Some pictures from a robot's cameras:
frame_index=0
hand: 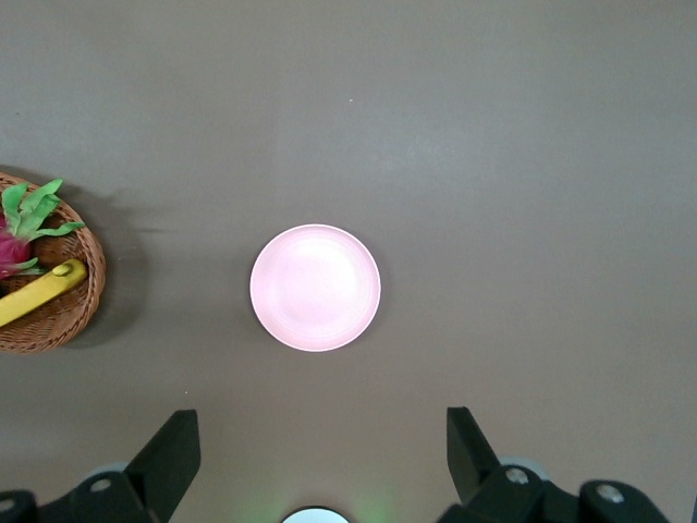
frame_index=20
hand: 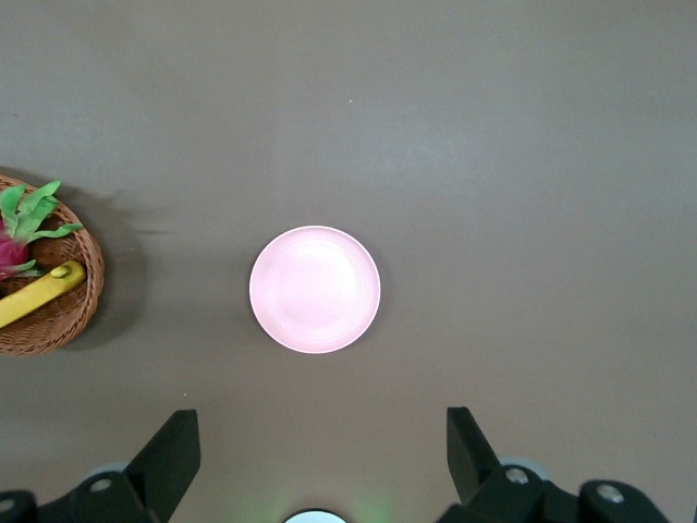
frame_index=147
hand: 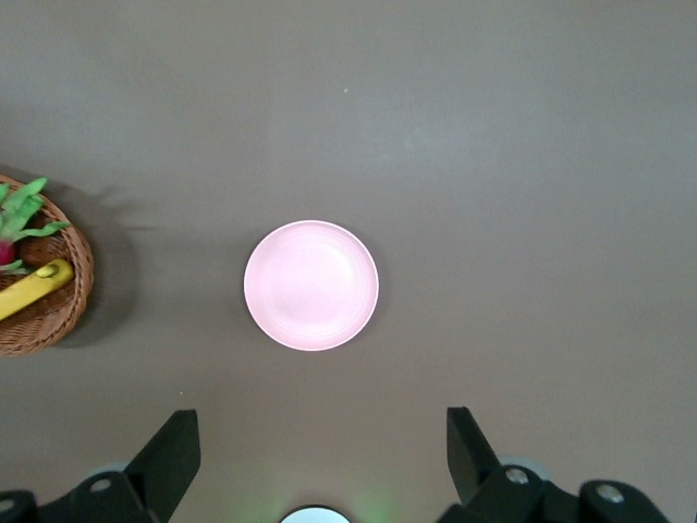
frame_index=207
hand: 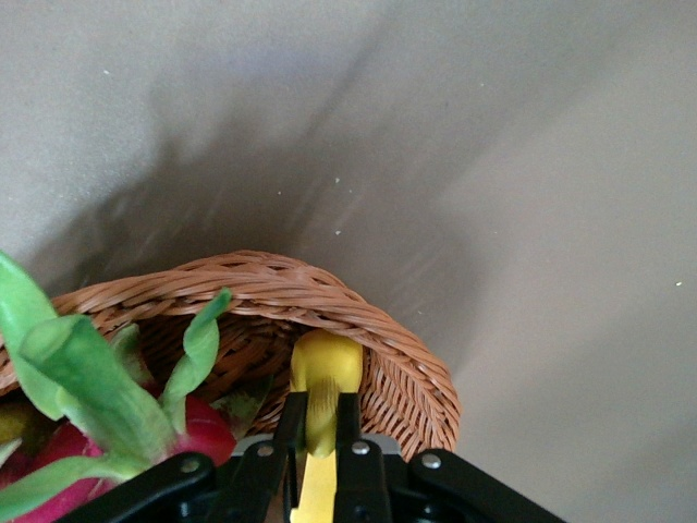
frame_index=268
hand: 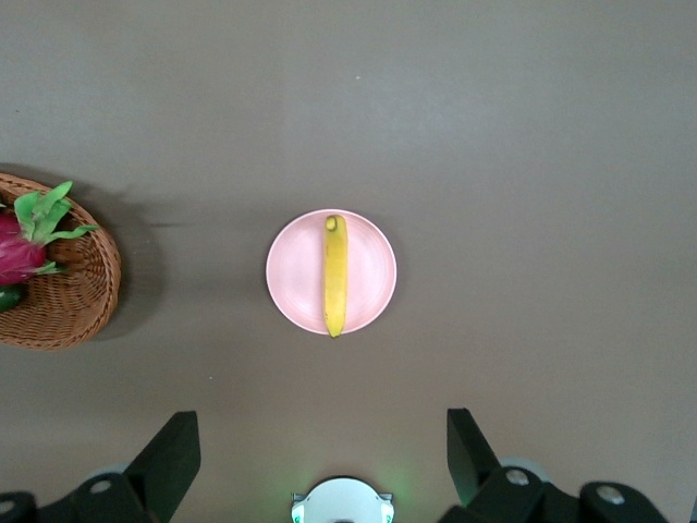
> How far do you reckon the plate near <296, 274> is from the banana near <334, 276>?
Estimated: 65 millimetres.
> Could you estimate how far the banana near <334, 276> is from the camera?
It's roughly 630 millimetres from the lens.
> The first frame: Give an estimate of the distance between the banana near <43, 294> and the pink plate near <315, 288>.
roughly 383 millimetres
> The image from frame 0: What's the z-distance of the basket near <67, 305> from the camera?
Roughly 628 millimetres from the viewpoint.
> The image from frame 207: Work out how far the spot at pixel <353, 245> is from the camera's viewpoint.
Roughly 227 millimetres.
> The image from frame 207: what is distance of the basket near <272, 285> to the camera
That's 156 millimetres.
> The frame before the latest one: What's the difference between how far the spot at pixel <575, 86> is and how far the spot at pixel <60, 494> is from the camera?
Something like 42 millimetres.
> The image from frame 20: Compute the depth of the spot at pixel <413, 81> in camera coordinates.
Estimated at 615 millimetres.
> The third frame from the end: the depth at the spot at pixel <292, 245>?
It's about 621 millimetres away.
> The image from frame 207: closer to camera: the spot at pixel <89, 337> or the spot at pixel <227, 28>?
the spot at pixel <89, 337>
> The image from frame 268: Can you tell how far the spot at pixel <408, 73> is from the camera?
Roughly 590 millimetres.
